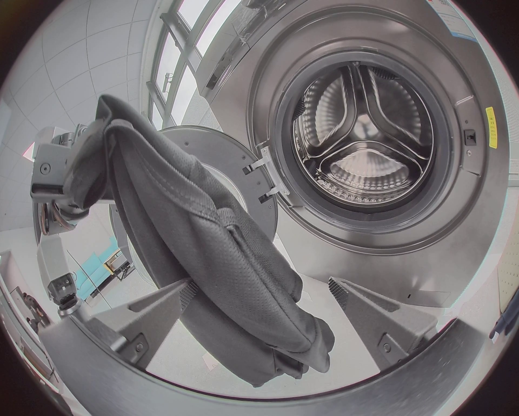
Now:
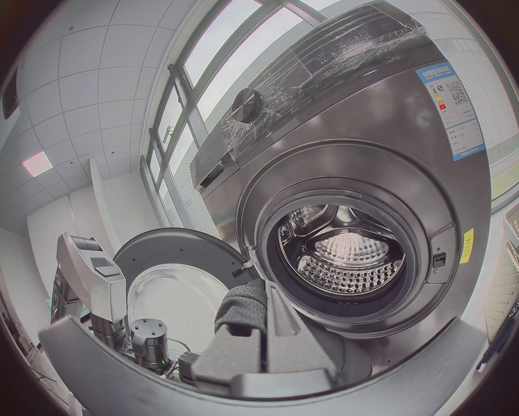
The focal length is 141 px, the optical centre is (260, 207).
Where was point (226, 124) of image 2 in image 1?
[235, 16]
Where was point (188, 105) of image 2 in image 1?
[187, 47]
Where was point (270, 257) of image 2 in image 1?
[285, 150]
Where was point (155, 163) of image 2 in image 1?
[156, 116]
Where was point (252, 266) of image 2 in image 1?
[264, 165]
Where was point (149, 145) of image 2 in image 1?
[149, 99]
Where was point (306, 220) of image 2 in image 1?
[320, 139]
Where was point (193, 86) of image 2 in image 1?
[190, 28]
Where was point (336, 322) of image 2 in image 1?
[359, 230]
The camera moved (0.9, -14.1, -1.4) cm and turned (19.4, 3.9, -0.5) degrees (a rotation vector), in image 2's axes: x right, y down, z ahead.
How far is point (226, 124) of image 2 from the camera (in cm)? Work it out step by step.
In image 1: (235, 16)
Lens distortion: too large to triangulate
Depth by eye ≈ 25.0 cm
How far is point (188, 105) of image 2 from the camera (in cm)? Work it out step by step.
In image 1: (187, 47)
Lens distortion: too large to triangulate
Depth by eye ≈ 136.4 cm
